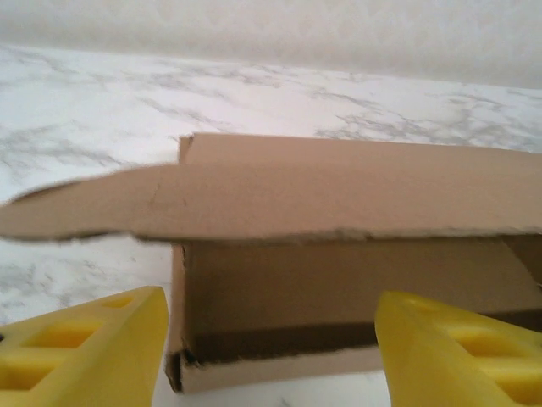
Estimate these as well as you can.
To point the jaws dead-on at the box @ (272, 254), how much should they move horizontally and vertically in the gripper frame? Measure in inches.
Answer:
Move the gripper 0.1 inches left and 3.0 inches down.
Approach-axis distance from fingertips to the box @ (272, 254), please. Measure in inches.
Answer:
4.7 inches more.
